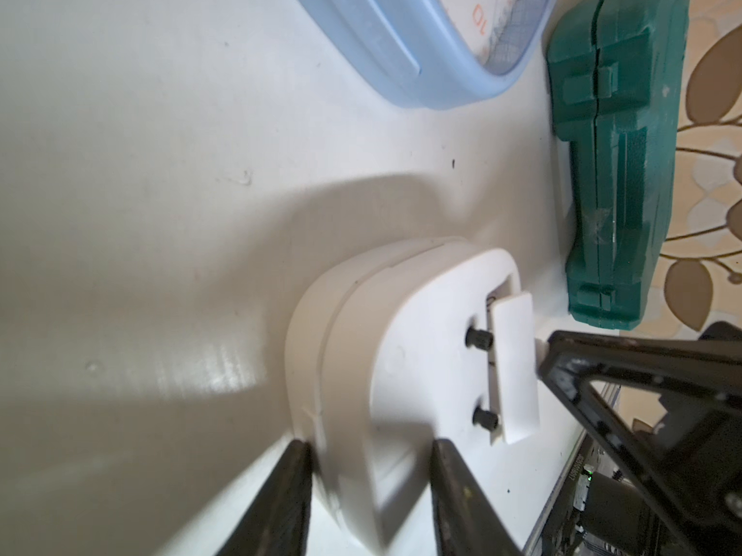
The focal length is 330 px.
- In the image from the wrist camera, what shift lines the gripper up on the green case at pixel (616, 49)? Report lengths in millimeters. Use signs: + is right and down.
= (144, -112)
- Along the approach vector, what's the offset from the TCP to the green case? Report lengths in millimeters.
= 163
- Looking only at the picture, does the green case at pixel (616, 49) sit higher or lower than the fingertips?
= higher
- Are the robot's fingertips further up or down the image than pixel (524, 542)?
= up
